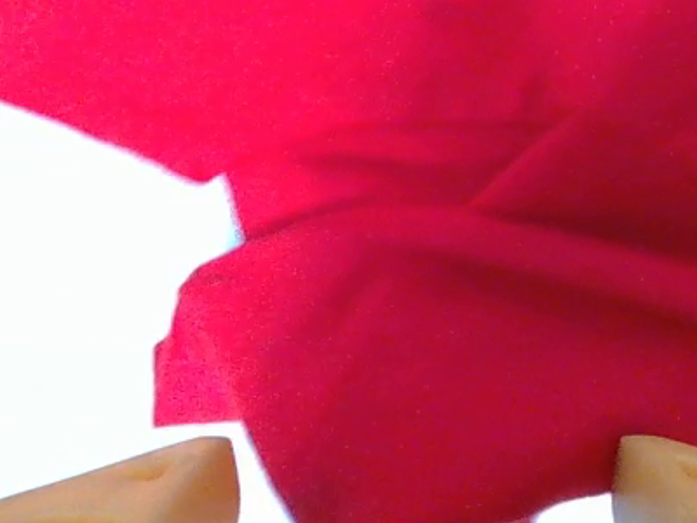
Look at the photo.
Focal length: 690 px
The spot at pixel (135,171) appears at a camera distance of 0.167 m.
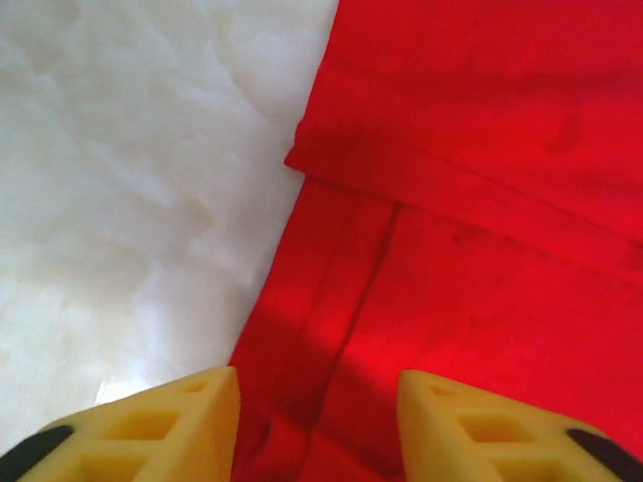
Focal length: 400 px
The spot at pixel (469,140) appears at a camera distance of 0.127 m.
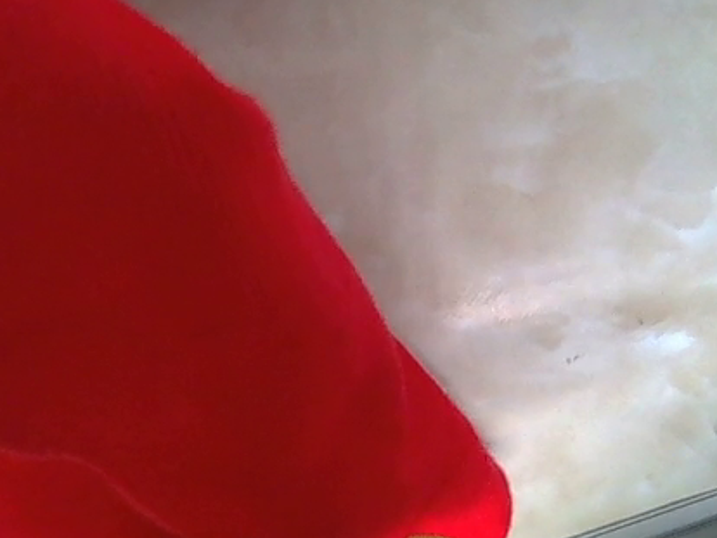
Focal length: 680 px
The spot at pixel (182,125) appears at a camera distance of 0.073 m.
